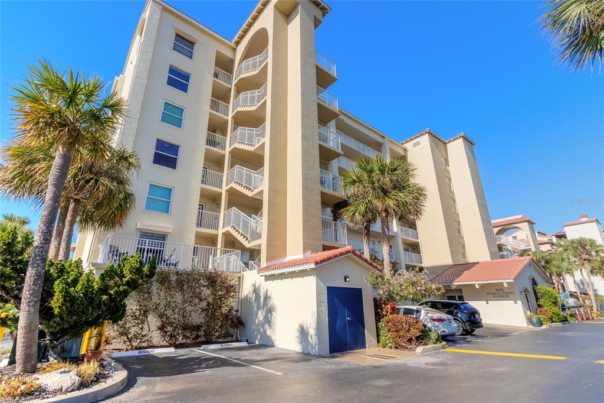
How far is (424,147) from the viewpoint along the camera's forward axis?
32.5 meters

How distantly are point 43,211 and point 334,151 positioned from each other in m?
15.7

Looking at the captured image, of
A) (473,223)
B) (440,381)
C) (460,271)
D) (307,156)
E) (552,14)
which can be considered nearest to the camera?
(440,381)

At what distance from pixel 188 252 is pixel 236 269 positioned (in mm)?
2852

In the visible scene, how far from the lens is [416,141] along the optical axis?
3362 centimetres

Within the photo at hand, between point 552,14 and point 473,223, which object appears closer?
point 552,14

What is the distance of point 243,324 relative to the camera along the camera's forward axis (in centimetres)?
1436

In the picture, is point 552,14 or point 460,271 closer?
point 552,14

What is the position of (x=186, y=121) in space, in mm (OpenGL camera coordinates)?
(-7855, 5444, -19141)

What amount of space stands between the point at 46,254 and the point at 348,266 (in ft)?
32.9

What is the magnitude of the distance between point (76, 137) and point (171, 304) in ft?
26.7

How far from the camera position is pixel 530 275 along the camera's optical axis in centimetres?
2314

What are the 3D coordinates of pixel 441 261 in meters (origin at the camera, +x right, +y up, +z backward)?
(13.94, -5.98, -28.08)

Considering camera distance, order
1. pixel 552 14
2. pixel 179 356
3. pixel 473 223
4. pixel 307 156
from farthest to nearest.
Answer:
pixel 473 223 → pixel 307 156 → pixel 179 356 → pixel 552 14

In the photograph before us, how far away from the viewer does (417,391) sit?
19.8 ft

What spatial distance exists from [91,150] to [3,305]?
218 inches

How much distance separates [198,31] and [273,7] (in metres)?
6.14

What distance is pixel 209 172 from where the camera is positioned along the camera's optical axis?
63.3ft

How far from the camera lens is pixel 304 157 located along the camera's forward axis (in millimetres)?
16422

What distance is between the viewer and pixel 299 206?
15.5 metres

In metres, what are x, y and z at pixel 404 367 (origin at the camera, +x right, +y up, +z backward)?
(3.09, -4.98, -8.43)

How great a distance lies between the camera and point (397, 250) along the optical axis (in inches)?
1013

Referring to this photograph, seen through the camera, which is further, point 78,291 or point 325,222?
point 325,222
